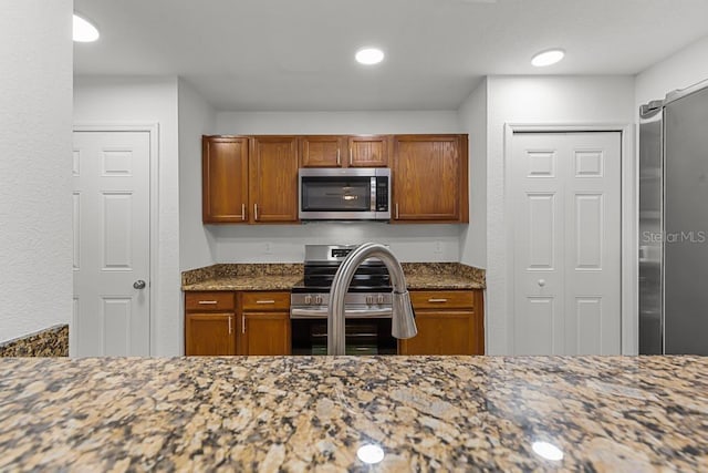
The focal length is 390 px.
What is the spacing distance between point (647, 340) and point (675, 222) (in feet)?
3.00

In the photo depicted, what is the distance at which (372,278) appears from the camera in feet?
10.7

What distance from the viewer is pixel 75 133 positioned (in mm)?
2857

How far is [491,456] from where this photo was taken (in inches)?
13.3

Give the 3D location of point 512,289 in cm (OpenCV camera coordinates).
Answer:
(118, 40, 290)

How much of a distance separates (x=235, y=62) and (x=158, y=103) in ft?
2.24

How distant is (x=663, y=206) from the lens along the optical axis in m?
2.37

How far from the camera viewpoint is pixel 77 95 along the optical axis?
2.83 meters

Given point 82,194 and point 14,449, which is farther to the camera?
point 82,194

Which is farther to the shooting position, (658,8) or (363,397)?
(658,8)

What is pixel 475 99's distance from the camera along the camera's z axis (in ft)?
10.3

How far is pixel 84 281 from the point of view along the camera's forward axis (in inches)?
113

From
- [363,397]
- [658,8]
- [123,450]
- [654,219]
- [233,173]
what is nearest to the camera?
[123,450]

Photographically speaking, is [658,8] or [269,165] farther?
[269,165]

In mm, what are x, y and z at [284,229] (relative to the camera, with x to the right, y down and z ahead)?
(-654, -63, 3672)

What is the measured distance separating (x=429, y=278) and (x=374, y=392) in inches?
117

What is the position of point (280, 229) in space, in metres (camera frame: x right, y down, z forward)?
(-0.70, -0.06, 3.67)

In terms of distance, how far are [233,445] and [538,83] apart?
3205 millimetres

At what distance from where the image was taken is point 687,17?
2090 mm

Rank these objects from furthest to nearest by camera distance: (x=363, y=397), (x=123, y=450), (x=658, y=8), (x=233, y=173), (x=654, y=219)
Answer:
(x=233, y=173), (x=654, y=219), (x=658, y=8), (x=363, y=397), (x=123, y=450)

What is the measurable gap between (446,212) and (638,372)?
283 cm

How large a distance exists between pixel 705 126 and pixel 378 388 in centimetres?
249

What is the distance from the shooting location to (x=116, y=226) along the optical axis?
2.87 meters
